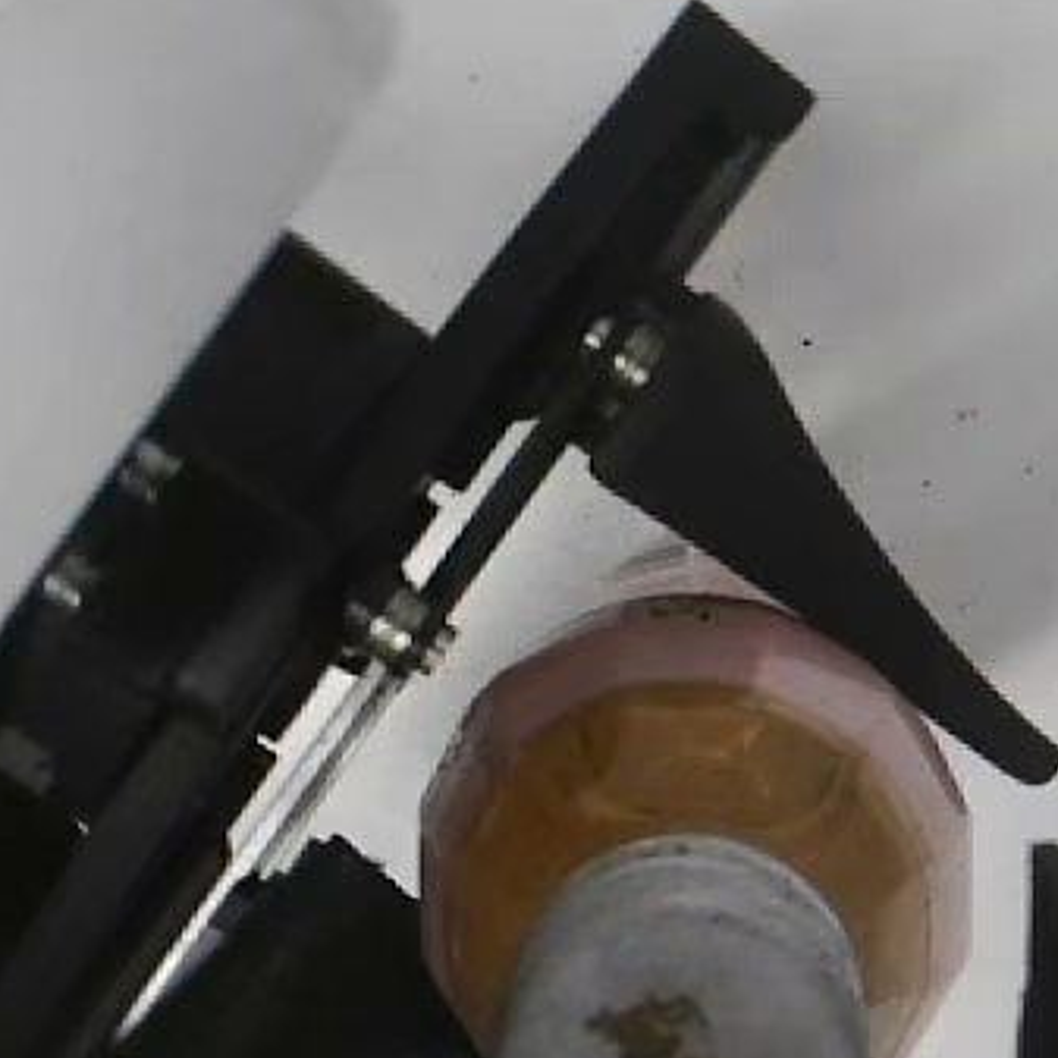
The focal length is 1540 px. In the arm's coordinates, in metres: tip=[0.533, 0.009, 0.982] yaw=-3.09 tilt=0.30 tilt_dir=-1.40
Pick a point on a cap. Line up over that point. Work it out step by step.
Cap: pixel (679, 1050)
Spot straight below the gripper: (712, 970)
Gap right in the image ≈ -0.002 m
Gap up in the image ≈ -0.004 m
Image right, in the arm's axes = (cos(yaw), sin(yaw)) = (cos(-3.09), sin(-3.09)) = (-0.999, -0.052)
Image up, in the arm's axes = (-sin(yaw), cos(yaw)) = (0.052, -0.999)
Move = gap right × image right + gap up × image up = -0.002 × (-0.999, -0.052) + (-0.004) × (0.052, -0.999) = (0.002, 0.004) m
New position = tip + move = (0.533, 0.009) + (0.002, 0.004) = (0.535, 0.013) m
Length of the move = √(0.002² + 0.004²) = 0.004 m
Already lined up (within 0.02 m)? 0.004 < 0.02, so yes
